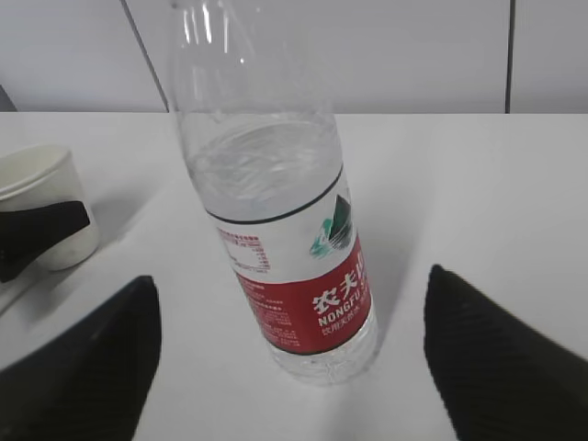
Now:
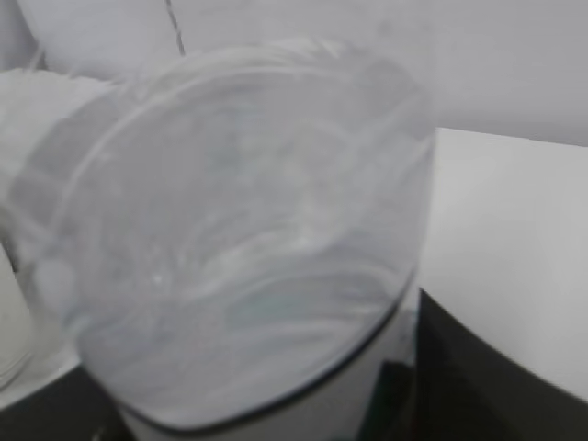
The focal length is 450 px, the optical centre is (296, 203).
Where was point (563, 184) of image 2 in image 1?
[458, 142]
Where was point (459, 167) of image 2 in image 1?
[391, 141]
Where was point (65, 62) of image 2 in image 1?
[50, 100]
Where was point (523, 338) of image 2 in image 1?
[436, 235]
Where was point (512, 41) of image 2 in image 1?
[413, 50]
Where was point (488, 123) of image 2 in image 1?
[407, 107]
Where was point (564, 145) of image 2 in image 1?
[458, 116]
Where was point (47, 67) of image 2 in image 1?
[31, 106]
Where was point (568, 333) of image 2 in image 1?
[461, 228]
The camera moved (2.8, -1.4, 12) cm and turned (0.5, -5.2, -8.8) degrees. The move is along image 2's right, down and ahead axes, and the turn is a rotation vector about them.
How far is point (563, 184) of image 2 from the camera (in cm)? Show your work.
Same point in image 1: (458, 142)
Lens distortion: small
Corrected for the turn = (458, 142) rotated by (-0.5, 5.2, 8.8) degrees = (513, 173)
Parallax in x = 513 - 563 = -50 px
Pixels from centre = 513 - 296 = 217 px
Depth = (focal length * move right - pixels from centre * move ahead) / parallax = (450 * 2.8 - 217 * 12) / (-50) = (1260 - 2604) / (-50) = -1344 / (-50) = 26.9 cm
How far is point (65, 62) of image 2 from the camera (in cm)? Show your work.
Same point in image 1: (50, 100)
Lens distortion: small
Corrected for the turn = (50, 100) rotated by (-0.5, 5.2, 8.8) degrees = (118, 77)
Parallax in x = 118 - 65 = 53 px
Pixels from centre = 118 - 296 = -178 px
Depth = (focal length * move right - pixels from centre * move ahead) / parallax = (450 * 2.8 - (-178) * 12) / 53 = (1260 - (-2136)) / 53 = 3396 / 53 = 64.1 cm
